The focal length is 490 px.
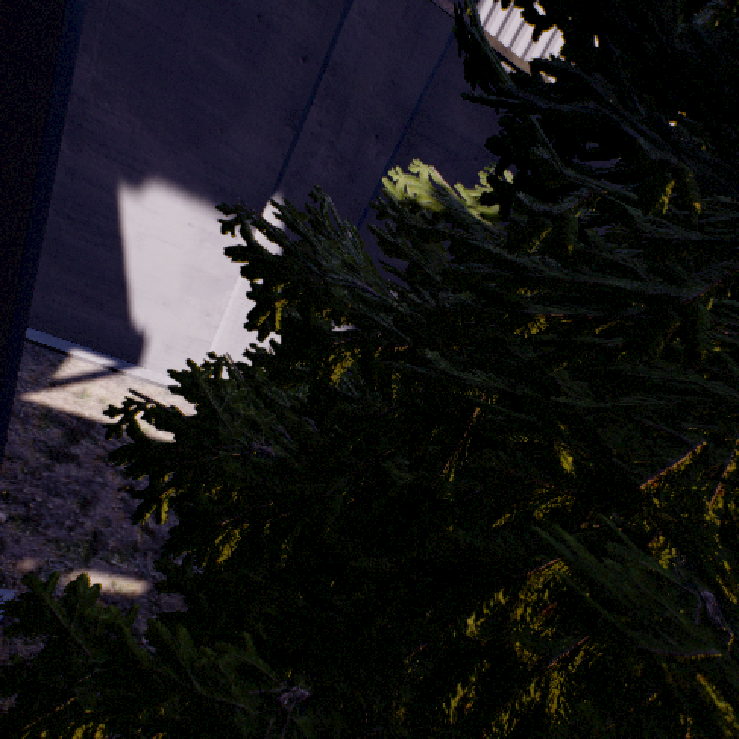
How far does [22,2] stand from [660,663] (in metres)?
2.45

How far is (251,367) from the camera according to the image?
3497mm

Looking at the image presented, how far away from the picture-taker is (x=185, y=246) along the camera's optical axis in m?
5.77

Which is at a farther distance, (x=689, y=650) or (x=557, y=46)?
(x=557, y=46)

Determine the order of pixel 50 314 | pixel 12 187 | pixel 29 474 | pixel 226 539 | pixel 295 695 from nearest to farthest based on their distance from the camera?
pixel 295 695 → pixel 12 187 → pixel 226 539 → pixel 29 474 → pixel 50 314

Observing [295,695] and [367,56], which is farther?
[367,56]

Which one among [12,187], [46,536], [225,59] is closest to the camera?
[12,187]

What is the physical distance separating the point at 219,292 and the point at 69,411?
2.09m

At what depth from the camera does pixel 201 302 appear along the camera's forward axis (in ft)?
20.0

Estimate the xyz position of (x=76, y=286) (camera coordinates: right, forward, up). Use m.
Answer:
(-3.35, 5.90, 0.93)

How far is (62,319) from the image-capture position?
6081 millimetres

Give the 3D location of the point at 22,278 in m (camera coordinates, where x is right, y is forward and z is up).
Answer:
(-1.47, 2.19, 0.38)

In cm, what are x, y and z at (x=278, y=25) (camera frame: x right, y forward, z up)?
(-83, 485, 319)

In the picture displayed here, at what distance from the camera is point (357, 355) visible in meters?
1.97

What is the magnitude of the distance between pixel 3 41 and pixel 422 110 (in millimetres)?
4233

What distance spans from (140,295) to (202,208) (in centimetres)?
132

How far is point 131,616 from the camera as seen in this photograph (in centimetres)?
299

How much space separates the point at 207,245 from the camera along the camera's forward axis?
578 centimetres

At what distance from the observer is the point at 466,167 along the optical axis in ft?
18.3

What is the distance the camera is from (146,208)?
18.2 ft

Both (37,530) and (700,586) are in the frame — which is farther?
(37,530)

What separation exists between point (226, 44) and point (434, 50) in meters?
1.96

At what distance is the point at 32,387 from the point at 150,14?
12.6 feet
